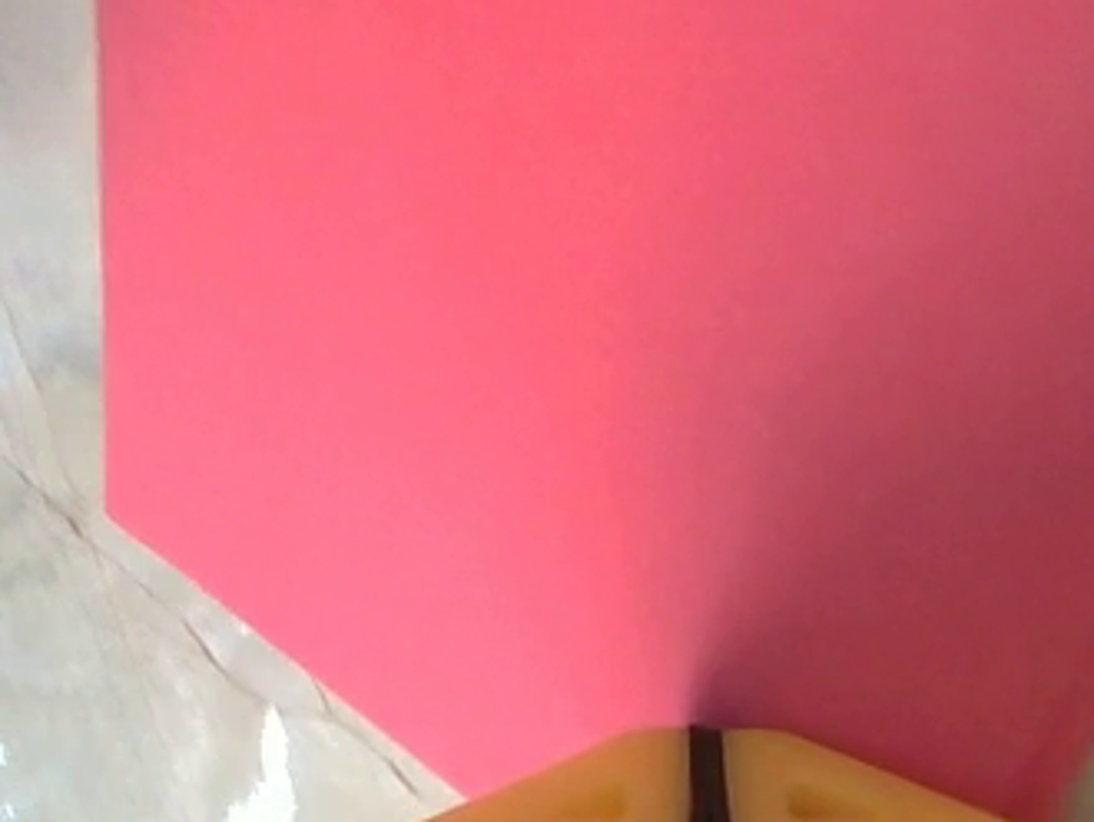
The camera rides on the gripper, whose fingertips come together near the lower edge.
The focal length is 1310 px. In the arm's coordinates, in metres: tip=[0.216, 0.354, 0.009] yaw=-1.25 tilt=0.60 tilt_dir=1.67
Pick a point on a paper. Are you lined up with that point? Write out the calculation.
Paper: pixel (744, 243)
Spot straight below the gripper: (725, 789)
Error right in the image: about 0.002 m
Error up in the image: about 0.041 m
Image right, in the arm's axes = (cos(yaw), sin(yaw)) = (cos(-1.25), sin(-1.25)) = (0.315, -0.949)
Image up, in the arm's axes = (-sin(yaw), cos(yaw)) = (0.949, 0.315)
Move = error right * image right + error up * image up = 0.002 * (0.315, -0.949) + 0.041 * (0.949, 0.315) = (0.040, 0.011) m
Goal = tip + move = (0.216, 0.354) + (0.040, 0.011) = (0.256, 0.365) m
Length of the move = sqrt(0.040^2 + 0.011^2) = 0.041 m
Lined up (within 0.02 m)? 0.041 >= 0.02, so no
